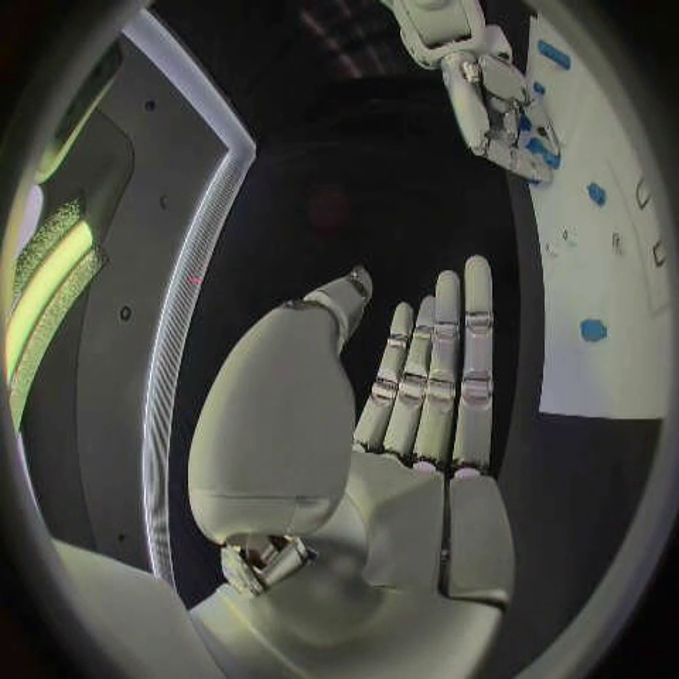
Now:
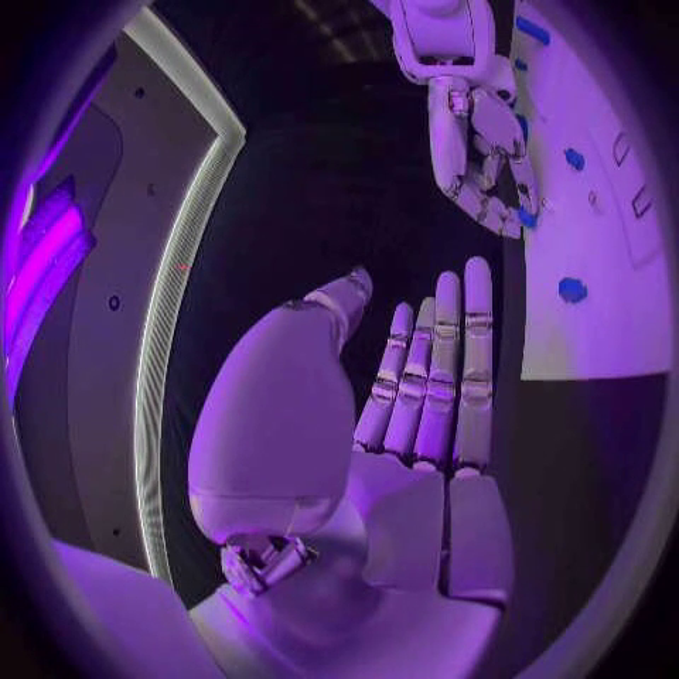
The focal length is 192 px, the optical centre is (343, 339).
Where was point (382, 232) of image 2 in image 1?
[395, 251]
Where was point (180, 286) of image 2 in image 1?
[191, 299]
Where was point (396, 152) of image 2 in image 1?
[407, 168]
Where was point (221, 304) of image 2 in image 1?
[232, 319]
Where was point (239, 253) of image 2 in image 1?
[251, 269]
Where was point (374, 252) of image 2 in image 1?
[387, 271]
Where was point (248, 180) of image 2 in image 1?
[259, 195]
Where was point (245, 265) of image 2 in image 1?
[257, 281]
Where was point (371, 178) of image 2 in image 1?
[383, 195]
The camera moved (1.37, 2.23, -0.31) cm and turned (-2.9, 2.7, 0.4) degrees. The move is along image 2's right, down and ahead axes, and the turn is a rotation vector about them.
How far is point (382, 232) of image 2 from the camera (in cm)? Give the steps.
Same point in image 1: (395, 251)
Lens distortion: too large to triangulate
Estimated depth ≈ 67.5 cm
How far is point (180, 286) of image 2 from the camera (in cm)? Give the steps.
Same point in image 1: (191, 299)
Lens distortion: too large to triangulate
Estimated depth ≈ 100.3 cm
